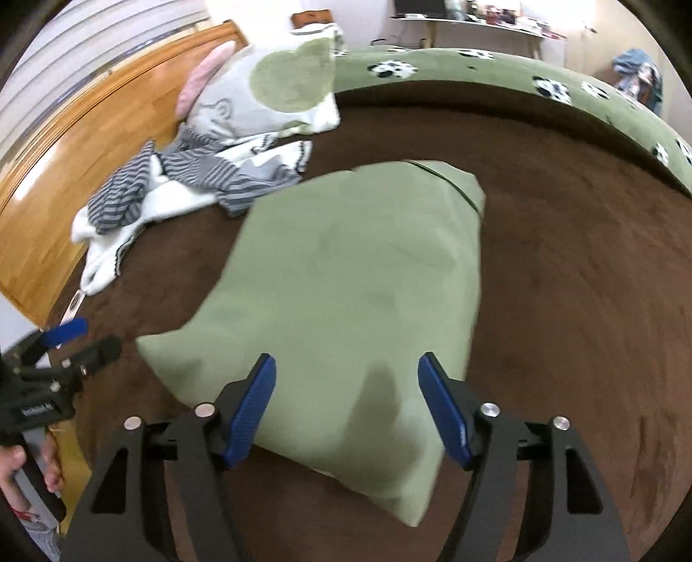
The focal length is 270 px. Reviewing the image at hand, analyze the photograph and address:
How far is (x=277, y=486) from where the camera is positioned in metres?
0.175

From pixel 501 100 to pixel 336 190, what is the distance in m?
0.498

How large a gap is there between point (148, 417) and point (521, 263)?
481mm

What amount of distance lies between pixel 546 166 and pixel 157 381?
2.262 ft

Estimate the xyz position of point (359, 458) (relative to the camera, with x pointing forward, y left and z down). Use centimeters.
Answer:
(12.4, -0.8, 9.3)

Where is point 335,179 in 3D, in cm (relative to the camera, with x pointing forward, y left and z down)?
(27.5, 1.0, -11.9)

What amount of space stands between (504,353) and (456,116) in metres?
0.529

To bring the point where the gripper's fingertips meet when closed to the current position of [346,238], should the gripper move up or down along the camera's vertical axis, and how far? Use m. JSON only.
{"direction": "up", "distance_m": 0.080}

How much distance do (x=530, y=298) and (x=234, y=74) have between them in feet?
2.819

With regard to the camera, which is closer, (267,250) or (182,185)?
(267,250)

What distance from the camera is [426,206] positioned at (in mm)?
229

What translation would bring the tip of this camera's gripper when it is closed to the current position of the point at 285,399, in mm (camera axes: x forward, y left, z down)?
(21, 37, 31)

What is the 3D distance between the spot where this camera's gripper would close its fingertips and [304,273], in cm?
11.2

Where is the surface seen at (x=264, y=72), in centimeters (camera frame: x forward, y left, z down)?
(50.7, 21.2, -56.8)

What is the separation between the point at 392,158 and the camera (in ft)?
1.358

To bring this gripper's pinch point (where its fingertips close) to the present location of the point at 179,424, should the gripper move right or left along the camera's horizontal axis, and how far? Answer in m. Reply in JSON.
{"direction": "left", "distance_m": 0.052}

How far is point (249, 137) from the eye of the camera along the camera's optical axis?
0.595m

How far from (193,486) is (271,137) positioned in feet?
2.179

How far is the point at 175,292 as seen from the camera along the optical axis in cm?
34.0

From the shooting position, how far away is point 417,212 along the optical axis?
0.743 ft

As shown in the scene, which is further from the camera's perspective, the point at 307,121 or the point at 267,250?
the point at 307,121

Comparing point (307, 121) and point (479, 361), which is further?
point (307, 121)

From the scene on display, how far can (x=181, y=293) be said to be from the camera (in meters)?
0.336

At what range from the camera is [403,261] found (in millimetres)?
204

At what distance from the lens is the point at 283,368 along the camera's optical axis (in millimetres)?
166

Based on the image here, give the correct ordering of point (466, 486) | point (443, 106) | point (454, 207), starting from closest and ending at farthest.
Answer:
1. point (466, 486)
2. point (454, 207)
3. point (443, 106)

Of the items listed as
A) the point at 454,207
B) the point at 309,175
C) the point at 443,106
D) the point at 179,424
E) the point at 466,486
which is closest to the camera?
the point at 179,424
